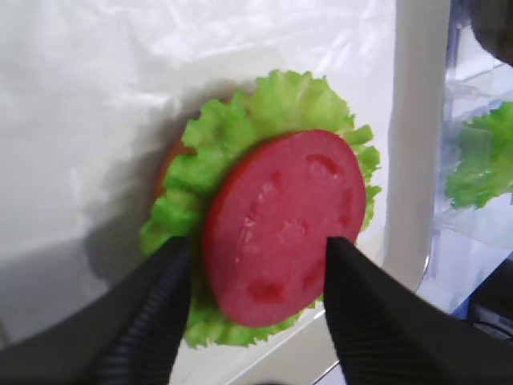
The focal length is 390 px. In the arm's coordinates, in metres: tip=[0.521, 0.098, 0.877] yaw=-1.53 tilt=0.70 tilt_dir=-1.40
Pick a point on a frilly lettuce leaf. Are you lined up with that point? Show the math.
Frilly lettuce leaf: at (217, 136)
Going straight down, the gripper lands at: (223, 242)
Error right in the image ≈ 0.003 m
Error up in the image ≈ 0.036 m
Image right, in the arm's axes = (cos(yaw), sin(yaw)) = (cos(-1.53), sin(-1.53)) = (0.041, -0.999)
Image up, in the arm's axes = (-sin(yaw), cos(yaw)) = (0.999, 0.041)
Move = error right · image right + error up · image up = 0.003 · (0.041, -0.999) + 0.036 · (0.999, 0.041) = (0.036, -0.002) m
Goal = tip + move = (0.521, 0.098) + (0.036, -0.002) = (0.557, 0.096) m
Length of the move = √(0.036² + (-0.002)²) = 0.036 m
Lined up (within 0.02 m)? 0.036 ≥ 0.02, so no
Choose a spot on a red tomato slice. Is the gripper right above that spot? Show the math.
Red tomato slice: at (280, 225)
Going straight down, the gripper lands at: (223, 242)
Error right in the image ≈ 0.026 m
Error up in the image ≈ -0.001 m
Image right, in the arm's axes = (cos(yaw), sin(yaw)) = (cos(-1.53), sin(-1.53)) = (0.041, -0.999)
Image up, in the arm's axes = (-sin(yaw), cos(yaw)) = (0.999, 0.041)
Move = error right · image right + error up · image up = 0.026 · (0.041, -0.999) + (-0.001) · (0.999, 0.041) = (0.000, -0.026) m
Goal = tip + move = (0.521, 0.098) + (0.000, -0.026) = (0.521, 0.072) m
Length of the move = √(0.000² + (-0.026)²) = 0.026 m
Lined up (within 0.02 m)? 0.026 ≥ 0.02, so no
